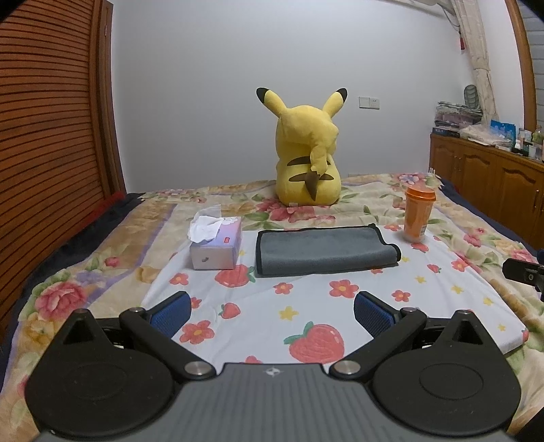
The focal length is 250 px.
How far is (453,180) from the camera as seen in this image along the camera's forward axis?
152.3cm

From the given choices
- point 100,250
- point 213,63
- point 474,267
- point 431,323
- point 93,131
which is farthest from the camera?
point 213,63

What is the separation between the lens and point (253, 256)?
552mm

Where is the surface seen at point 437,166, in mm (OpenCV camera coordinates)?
(1324, -560, 1703)

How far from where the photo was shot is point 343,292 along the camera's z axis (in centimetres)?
42.4

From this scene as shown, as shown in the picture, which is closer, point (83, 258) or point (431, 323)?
point (431, 323)

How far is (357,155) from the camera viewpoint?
5.893 ft

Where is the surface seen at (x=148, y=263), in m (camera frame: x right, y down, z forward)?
(-0.305, 0.069, 0.553)

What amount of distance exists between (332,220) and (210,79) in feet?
4.713

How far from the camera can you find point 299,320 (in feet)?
1.211

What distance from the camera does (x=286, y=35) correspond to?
1.383 metres

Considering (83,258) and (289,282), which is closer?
(289,282)

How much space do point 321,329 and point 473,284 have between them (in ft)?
1.125

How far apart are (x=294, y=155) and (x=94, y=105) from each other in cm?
79.0

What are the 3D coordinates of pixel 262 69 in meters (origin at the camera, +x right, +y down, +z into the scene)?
(-0.085, -1.155, 1.497)

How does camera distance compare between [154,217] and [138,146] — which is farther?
[138,146]

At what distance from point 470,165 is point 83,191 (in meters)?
2.101

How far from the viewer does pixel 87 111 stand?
647 millimetres

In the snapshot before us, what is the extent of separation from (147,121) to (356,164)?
163.5cm

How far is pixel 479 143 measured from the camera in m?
1.157

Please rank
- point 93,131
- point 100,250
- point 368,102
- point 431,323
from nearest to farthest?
point 431,323 → point 100,250 → point 93,131 → point 368,102

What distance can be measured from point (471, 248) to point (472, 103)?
6.016ft

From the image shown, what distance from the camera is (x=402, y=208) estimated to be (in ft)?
2.720
